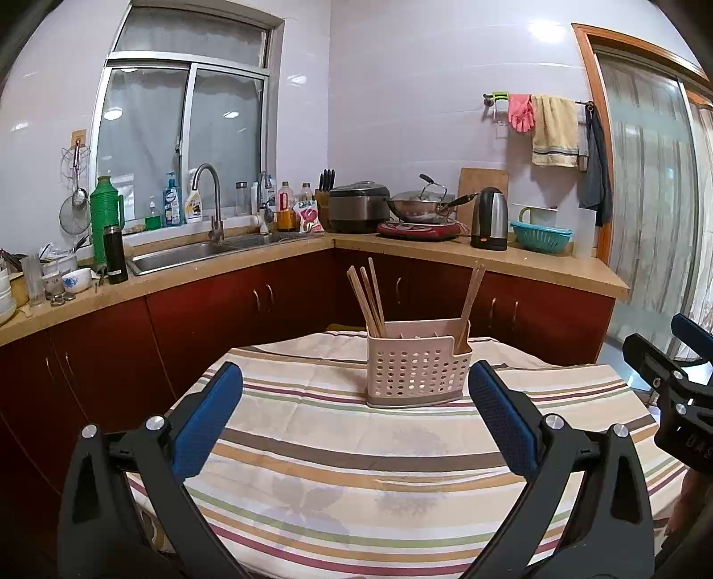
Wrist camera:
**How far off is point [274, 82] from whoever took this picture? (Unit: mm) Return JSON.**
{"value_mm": 1339}

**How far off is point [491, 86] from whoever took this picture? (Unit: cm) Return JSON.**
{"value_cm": 101.1}

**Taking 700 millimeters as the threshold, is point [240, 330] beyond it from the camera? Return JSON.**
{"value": true}

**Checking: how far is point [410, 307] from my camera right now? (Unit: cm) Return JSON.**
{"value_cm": 101.6}

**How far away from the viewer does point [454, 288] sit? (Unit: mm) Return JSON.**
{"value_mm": 884}

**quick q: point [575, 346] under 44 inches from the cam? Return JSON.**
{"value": true}

